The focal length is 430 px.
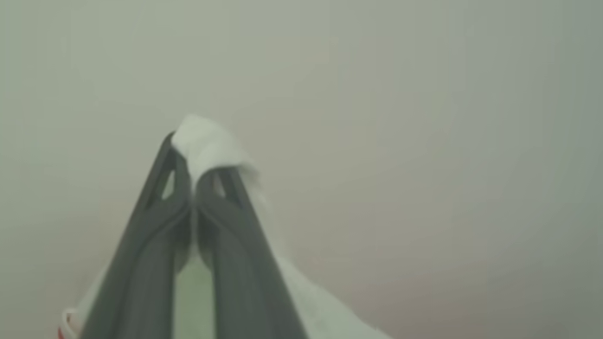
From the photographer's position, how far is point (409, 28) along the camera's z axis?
0.306 meters

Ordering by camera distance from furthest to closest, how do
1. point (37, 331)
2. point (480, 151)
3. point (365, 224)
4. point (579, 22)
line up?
1. point (579, 22)
2. point (480, 151)
3. point (365, 224)
4. point (37, 331)

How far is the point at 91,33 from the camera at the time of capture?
0.732ft

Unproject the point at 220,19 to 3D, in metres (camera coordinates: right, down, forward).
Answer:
(-0.050, -0.096, 0.258)

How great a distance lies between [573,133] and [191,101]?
14.39 inches

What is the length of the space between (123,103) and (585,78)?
16.57 inches

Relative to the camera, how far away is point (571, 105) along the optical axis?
43.4 centimetres

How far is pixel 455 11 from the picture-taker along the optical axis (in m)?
0.330

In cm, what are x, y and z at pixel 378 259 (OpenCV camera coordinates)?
(5.4, 6.4, 34.1)

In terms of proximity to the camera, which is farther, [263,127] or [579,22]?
[579,22]

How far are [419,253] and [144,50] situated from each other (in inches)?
9.96

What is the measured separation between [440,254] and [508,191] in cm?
8.9

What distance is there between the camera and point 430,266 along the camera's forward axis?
1.202 ft

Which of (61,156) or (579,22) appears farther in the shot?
(579,22)

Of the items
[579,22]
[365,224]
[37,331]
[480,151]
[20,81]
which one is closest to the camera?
[20,81]

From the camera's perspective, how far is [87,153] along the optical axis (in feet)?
0.775

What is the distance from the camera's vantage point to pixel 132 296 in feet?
0.200

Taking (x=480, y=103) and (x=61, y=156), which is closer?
(x=61, y=156)

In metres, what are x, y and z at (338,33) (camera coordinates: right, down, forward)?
(0.025, -0.091, 0.285)

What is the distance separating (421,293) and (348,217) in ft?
0.326

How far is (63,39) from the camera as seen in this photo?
21.6 cm

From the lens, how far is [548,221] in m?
0.458

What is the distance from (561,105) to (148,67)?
372mm
